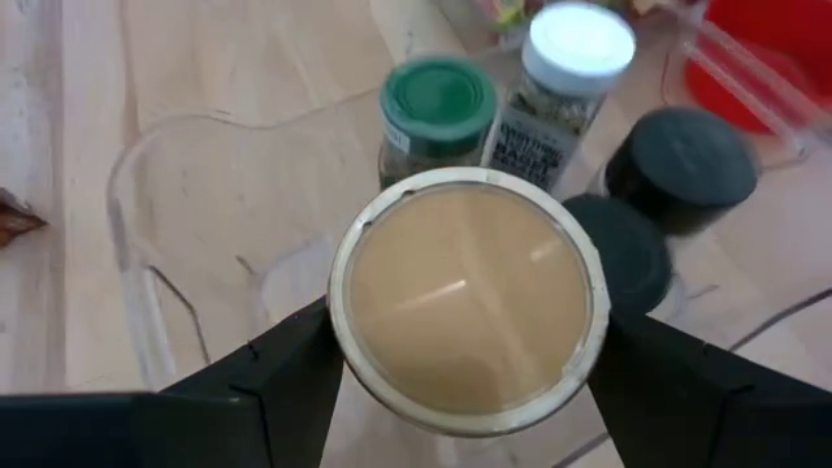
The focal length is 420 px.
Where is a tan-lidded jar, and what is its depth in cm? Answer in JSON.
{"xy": [464, 298], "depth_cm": 9.1}
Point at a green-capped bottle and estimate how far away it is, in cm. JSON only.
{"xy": [437, 105], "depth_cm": 15.7}
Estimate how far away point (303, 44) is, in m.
0.335
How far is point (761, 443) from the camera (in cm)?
5.3
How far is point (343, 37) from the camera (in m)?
0.340
